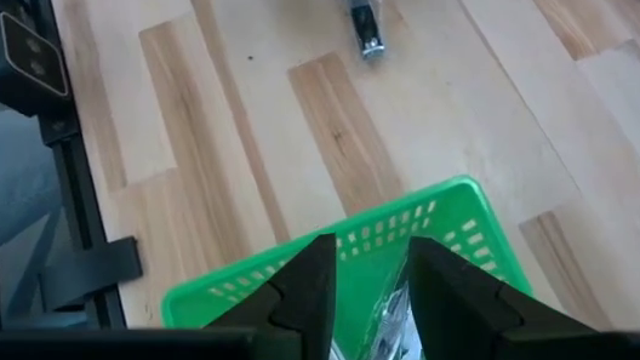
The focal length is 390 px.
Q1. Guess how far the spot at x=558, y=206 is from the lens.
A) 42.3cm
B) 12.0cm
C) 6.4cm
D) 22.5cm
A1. D

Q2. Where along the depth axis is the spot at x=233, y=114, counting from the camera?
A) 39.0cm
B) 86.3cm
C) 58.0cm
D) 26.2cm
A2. D

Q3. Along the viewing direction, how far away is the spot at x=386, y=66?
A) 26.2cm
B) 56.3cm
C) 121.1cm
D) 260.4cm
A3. A

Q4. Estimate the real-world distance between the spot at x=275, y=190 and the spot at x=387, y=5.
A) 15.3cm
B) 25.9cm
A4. A

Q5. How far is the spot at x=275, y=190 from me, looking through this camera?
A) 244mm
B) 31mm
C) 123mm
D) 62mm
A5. A

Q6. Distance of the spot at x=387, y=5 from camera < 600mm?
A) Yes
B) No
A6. A

